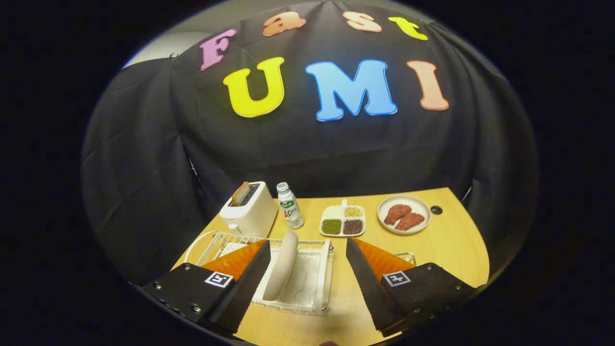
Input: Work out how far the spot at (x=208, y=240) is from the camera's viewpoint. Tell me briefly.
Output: About 50.6 cm.
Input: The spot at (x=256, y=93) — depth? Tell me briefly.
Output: 55.5 cm from the camera.
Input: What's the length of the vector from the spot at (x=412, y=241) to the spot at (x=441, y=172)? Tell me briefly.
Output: Just about 49.4 cm.
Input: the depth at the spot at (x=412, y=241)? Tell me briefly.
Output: It's about 39.1 cm away.
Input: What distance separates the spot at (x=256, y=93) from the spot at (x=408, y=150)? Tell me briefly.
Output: Roughly 72.7 cm in a straight line.
